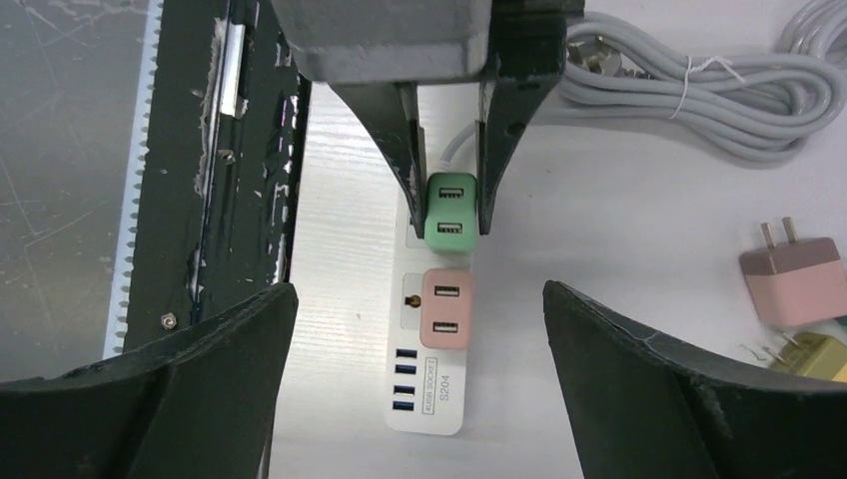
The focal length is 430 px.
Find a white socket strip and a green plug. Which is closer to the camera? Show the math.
White socket strip: pixel (424, 371), depth ≈ 25.9 cm
Green plug: pixel (450, 189), depth ≈ 21.8 cm
Compare the depths: 21.8 < 25.9
Closer: green plug
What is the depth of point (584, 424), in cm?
11.1
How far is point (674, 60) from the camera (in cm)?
26.3
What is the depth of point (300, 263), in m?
0.30
